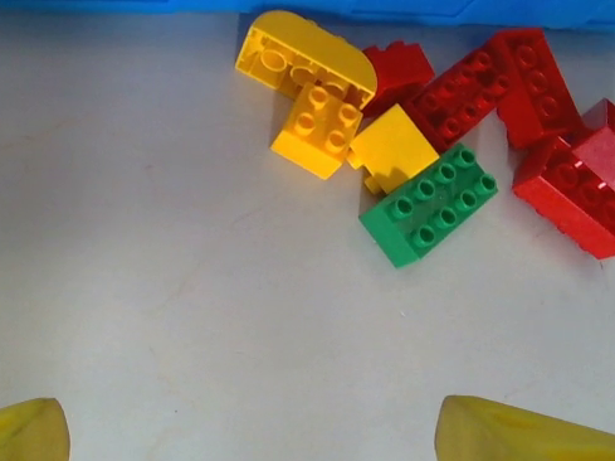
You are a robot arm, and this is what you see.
Question: If the robot picked up the red lego at [601, 219], which way would it have to carry it in the image to reach the yellow brick at [322, 122], down or up?
Answer: up

Question: If we moved the red lego at [601, 219] instead of the camera, which way sideways would it need to go to be horizontally centred in the photo?
Answer: left

Question: The yellow brick at [322, 122] fixed: must the gripper move left to align with it?
Answer: No

Question: To place the red lego at [601, 219] at the yellow lego at [288, 53], which direction across the image would it travel, left or right?
Answer: left

